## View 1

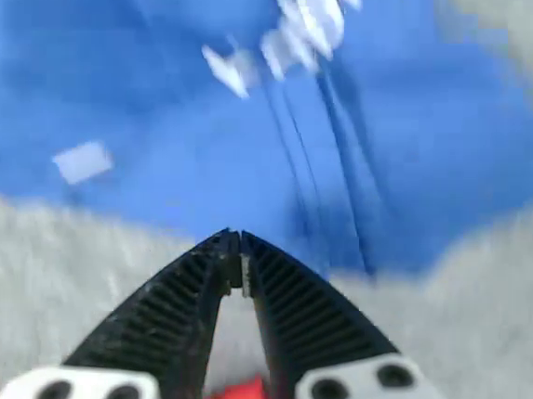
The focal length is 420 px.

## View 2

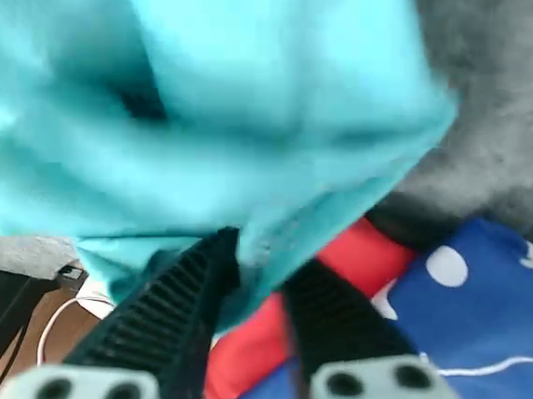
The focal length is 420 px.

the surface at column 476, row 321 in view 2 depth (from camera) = 12.6 cm
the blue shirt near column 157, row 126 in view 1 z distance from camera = 16.4 cm
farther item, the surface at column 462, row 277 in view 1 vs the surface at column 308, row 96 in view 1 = the surface at column 462, row 277 in view 1
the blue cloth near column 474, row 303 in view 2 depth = 12.6 cm
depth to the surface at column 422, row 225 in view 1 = 18.1 cm
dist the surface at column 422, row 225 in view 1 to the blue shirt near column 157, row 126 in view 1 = 11.7 cm
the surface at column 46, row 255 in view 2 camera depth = 26.6 cm
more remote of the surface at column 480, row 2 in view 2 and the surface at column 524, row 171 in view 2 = the surface at column 524, row 171 in view 2
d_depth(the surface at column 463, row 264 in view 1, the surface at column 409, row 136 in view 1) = 2.7 cm
